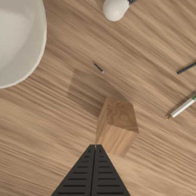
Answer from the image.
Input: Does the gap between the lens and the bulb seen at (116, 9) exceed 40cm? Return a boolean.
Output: false
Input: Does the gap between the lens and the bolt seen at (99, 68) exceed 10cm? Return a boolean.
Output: true
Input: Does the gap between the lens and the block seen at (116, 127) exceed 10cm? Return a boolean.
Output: true
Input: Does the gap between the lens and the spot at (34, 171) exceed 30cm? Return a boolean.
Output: true
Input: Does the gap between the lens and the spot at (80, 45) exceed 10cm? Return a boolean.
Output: true
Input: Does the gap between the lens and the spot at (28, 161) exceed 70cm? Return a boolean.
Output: false
